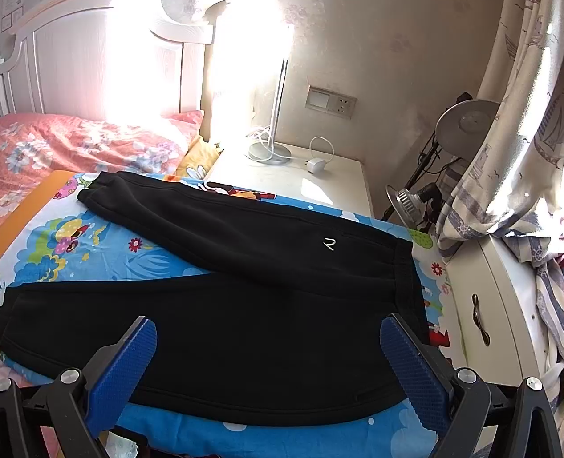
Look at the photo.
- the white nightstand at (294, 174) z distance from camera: 85 cm
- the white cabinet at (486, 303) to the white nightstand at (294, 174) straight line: 65 cm
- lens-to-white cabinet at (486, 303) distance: 45 cm
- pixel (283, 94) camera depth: 88 cm
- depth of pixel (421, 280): 58 cm
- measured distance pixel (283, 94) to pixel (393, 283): 73 cm
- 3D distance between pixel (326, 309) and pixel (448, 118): 64 cm
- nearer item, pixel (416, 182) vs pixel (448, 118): pixel (448, 118)
